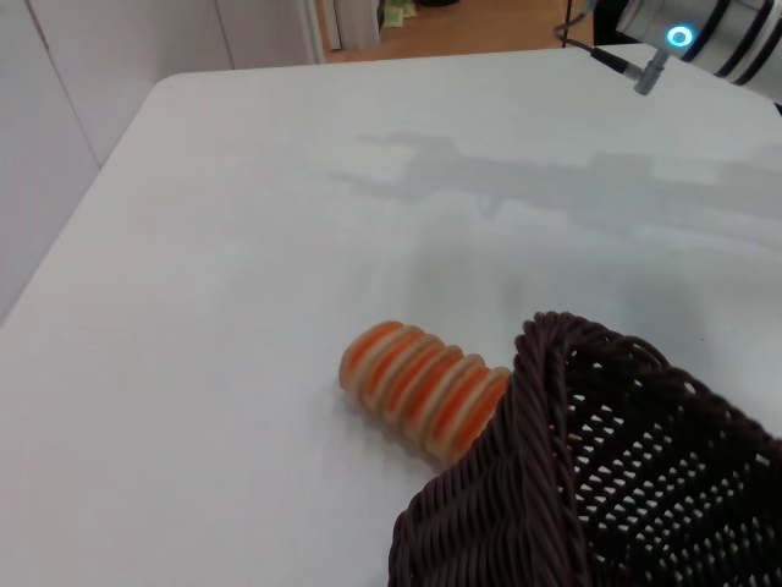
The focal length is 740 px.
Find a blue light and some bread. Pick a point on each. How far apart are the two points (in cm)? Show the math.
Blue light: pixel (676, 37), depth ≈ 48.1 cm
Bread: pixel (422, 389), depth ≈ 45.6 cm
Offset in the image plane ≈ 27.7 cm
Depth offset = 48.1 - 45.6 = 2.5 cm
Distance = sqrt(offset in the image plane^2 + depth offset^2) = sqrt(27.7^2 + 2.5^2) = 27.8 cm
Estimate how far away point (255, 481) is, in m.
0.485
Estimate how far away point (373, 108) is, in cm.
82.5
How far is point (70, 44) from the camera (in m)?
0.737
